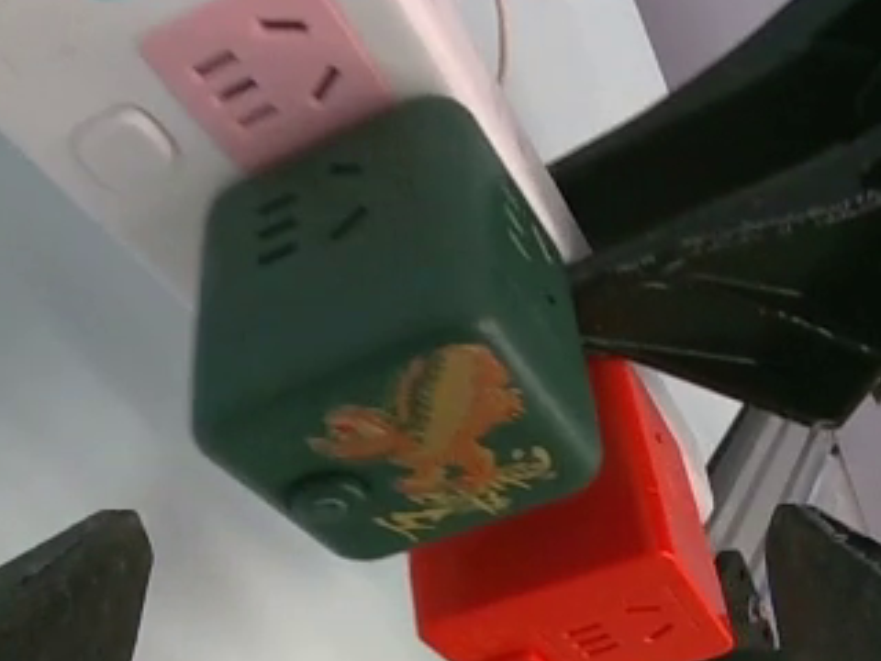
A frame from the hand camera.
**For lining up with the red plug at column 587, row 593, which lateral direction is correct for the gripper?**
right

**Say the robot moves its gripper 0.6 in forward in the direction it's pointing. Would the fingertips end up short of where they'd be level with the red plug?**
Yes.

